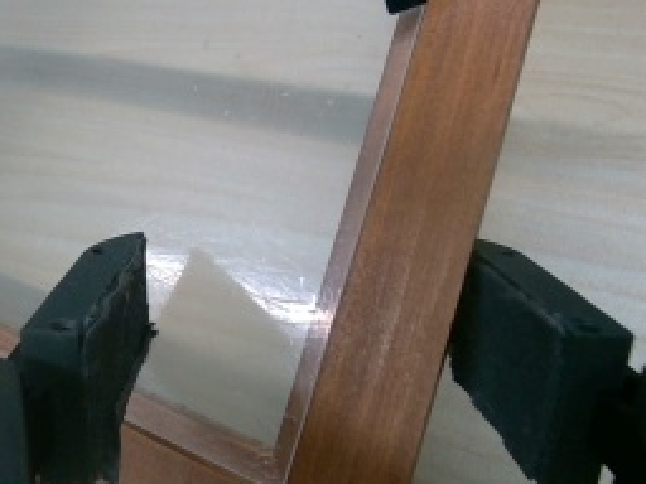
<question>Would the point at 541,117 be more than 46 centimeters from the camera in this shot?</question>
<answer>no</answer>
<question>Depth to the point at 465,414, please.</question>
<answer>The depth is 14.7 centimeters.</answer>
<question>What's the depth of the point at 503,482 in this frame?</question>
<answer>Around 13.9 centimeters.</answer>
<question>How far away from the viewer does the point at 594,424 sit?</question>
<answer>Approximately 6.9 centimeters.</answer>
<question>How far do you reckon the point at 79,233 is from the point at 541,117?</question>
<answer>I get 15.8 centimeters.</answer>
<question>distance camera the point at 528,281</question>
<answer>Somewhere near 7.7 centimeters.</answer>
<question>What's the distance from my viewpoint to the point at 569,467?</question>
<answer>Its depth is about 7.2 centimeters.</answer>
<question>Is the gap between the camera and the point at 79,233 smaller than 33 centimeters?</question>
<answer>yes</answer>
